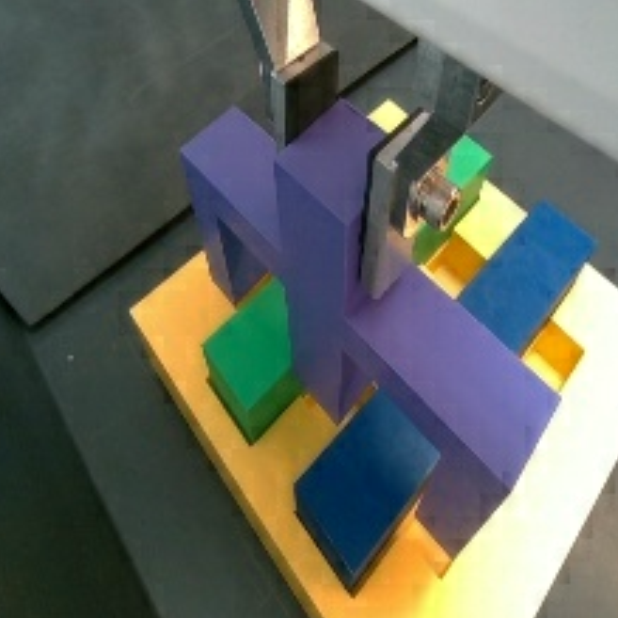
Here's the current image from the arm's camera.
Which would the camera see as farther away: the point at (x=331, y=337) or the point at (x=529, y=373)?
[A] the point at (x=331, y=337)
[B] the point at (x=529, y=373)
[A] the point at (x=331, y=337)
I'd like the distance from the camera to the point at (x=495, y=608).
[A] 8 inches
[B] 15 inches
[A] 8 inches
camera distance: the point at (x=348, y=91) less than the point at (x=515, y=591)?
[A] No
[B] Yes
[A] No
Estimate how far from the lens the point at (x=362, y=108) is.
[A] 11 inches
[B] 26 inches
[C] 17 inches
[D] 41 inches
[C] 17 inches
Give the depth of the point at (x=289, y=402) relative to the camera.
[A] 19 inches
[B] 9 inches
[B] 9 inches
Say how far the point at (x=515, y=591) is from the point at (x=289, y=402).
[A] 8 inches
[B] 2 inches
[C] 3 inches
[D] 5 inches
[D] 5 inches
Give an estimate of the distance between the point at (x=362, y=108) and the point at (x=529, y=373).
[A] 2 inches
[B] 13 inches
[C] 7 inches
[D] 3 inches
[B] 13 inches
